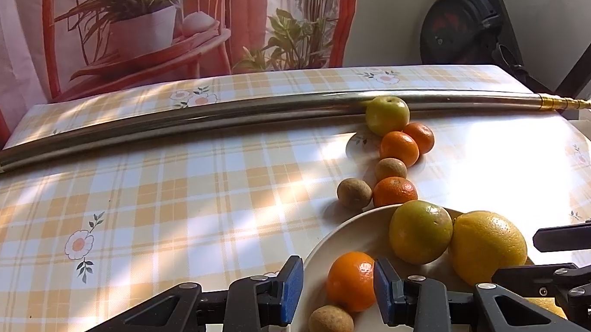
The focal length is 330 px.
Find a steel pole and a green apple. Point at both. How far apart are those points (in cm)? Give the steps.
Steel pole: pixel (169, 120), depth: about 29.9 cm
Green apple: pixel (387, 116), depth: about 33.1 cm
Offset in the image plane: about 22.5 cm
Depth offset = 33.1 - 29.9 = 3.2 cm
Straight-line distance = sqrt(offset in the image plane^2 + depth offset^2) = sqrt(22.5^2 + 3.2^2) = 22.7 cm
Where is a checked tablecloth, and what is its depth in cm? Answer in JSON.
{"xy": [148, 206], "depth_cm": 24.7}
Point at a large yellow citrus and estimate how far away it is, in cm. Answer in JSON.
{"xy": [487, 247], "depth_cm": 20.2}
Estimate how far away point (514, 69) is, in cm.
76.5
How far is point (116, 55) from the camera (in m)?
0.46
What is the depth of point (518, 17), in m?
1.10
